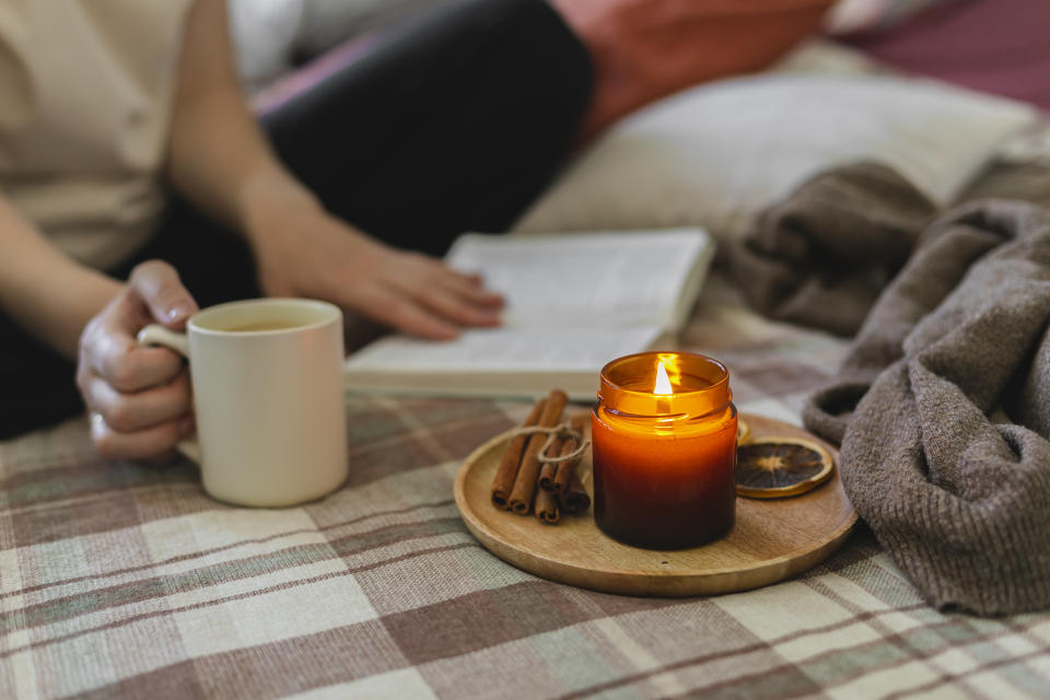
[request] Give the 3D distance separating pixel x=641, y=446 and the white ceramic mug near x=266, y=399.
A. 103 mm
B. 27 mm
C. 53 mm
D. 200 mm
[reply] D
[request] Give the 3D distance separating the round wooden tray near x=662, y=573 and the open book near x=549, y=314.
A. 41 mm
B. 180 mm
C. 86 mm
D. 377 mm
[reply] D
[request] Give the 3D distance separating the white pillow near x=769, y=150 and pixel x=996, y=396.
A. 912 mm
B. 437 mm
[reply] B
[request] Give the 3D distance separating pixel x=108, y=476 and pixel x=1048, y=343.
A. 281 mm
B. 509 mm
[reply] B
